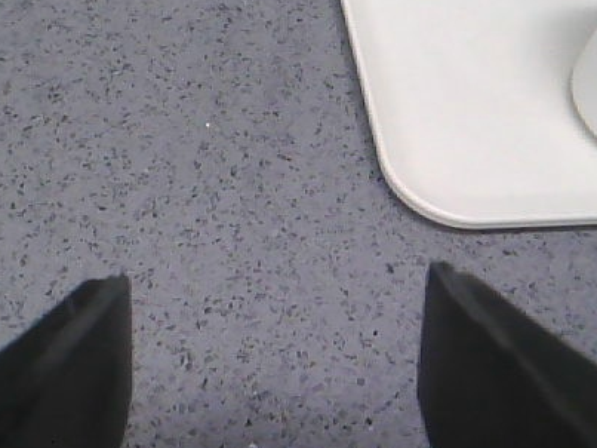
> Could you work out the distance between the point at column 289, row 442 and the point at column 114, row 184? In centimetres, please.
approximately 12.0 centimetres
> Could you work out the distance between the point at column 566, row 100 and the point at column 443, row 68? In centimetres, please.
approximately 6.0 centimetres
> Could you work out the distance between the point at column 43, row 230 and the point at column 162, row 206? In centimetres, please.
approximately 4.5 centimetres
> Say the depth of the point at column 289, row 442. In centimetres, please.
approximately 24.9 centimetres
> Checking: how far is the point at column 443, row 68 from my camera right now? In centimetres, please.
approximately 34.9 centimetres
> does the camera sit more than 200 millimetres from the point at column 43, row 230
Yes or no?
yes
